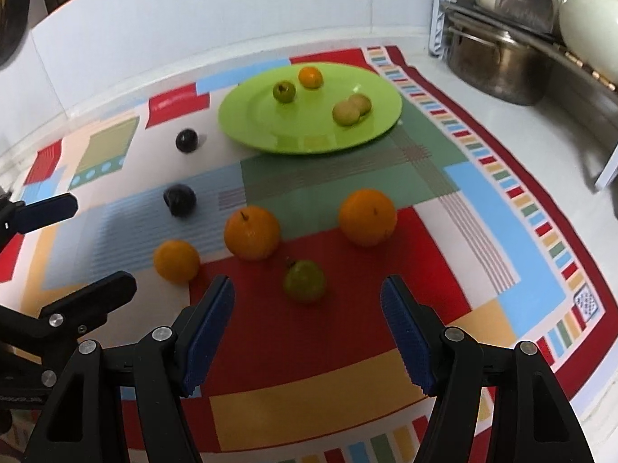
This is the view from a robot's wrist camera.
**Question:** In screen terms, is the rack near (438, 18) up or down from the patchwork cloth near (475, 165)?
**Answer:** up

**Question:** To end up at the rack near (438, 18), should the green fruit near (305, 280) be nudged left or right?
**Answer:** right

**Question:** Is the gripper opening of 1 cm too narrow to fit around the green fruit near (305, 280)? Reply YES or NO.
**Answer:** YES

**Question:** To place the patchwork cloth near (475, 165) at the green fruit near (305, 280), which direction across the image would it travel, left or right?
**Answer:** left

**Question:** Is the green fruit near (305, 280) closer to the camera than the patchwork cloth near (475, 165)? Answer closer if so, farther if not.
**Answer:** closer

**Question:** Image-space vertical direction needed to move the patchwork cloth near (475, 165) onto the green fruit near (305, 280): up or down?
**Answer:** down

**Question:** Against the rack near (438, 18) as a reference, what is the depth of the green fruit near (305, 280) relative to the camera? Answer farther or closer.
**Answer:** closer

